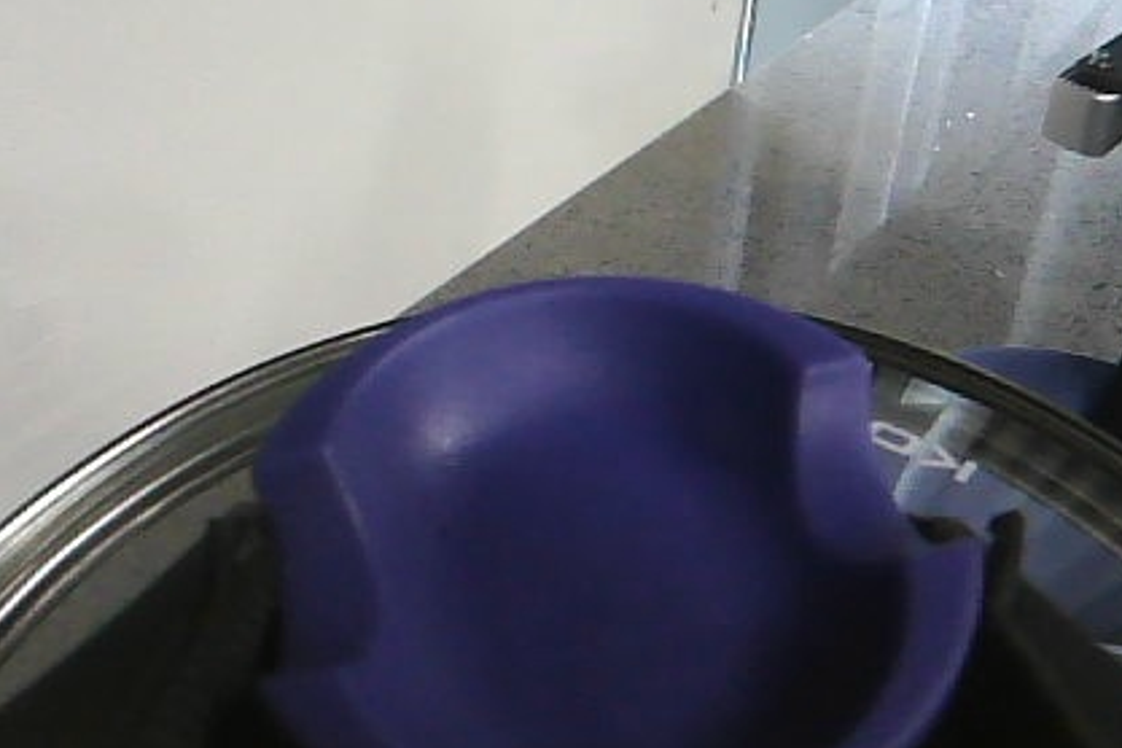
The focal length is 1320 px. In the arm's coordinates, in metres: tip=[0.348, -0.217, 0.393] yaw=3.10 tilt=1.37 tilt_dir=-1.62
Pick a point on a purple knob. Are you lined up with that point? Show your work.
Purple knob: at (614, 563)
Spot straight below the gripper: (594, 603)
Offset right in the image ≈ 0.001 m
Offset up in the image ≈ -0.009 m (measured parallel to the ground, though from here the point appears above the landing spot)
Image right, in the arm's axes = (cos(yaw), sin(yaw)) = (cos(3.10), sin(3.10)) = (-0.999, 0.042)
Image up, in the arm's axes = (-sin(yaw), cos(yaw)) = (-0.042, -0.999)
Move = offset right × image right + offset up × image up = 0.001 × (-0.999, 0.042) + (-0.009) × (-0.042, -0.999) = (-0.001, 0.009) m
New position = tip + move = (0.348, -0.217) + (-0.001, 0.009) = (0.347, -0.208) m
Length of the move = √((-0.001)² + 0.009²) = 0.009 m
Lined up (within 0.02 m)? 0.009 < 0.02, so yes
